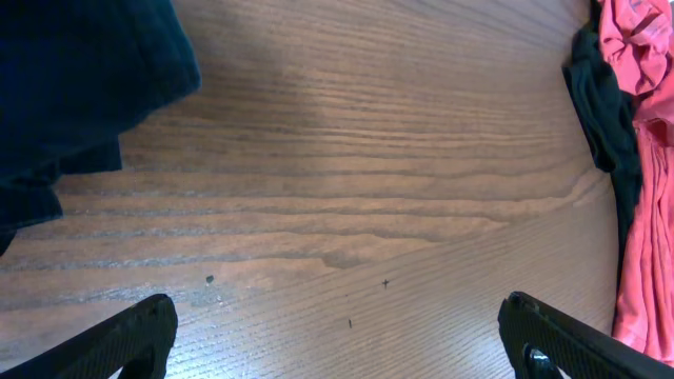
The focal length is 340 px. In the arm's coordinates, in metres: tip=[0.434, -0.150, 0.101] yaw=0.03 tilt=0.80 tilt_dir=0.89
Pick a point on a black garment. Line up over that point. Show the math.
Black garment: pixel (99, 64)
Spot straight below the gripper: (224, 271)
Offset right in the picture ≈ -0.058 m
Offset up in the picture ≈ 0.057 m
Picture right, in the arm's axes = (cos(yaw), sin(yaw)) = (cos(0.03), sin(0.03)) = (1.000, 0.030)
Picture up, in the arm's axes = (-sin(yaw), cos(yaw)) = (-0.030, 1.000)
Move = offset right × picture right + offset up × picture up = -0.058 × (1.000, 0.030) + 0.057 × (-0.030, 1.000) = (-0.060, 0.055) m
Target = tip + move = (0.434, -0.150) + (-0.060, 0.055) = (0.374, -0.095) m
Distance to move = √((-0.060)² + 0.055²) = 0.081 m
Lined up before moving (within 0.02 m)? 0.081 ≥ 0.02, so no
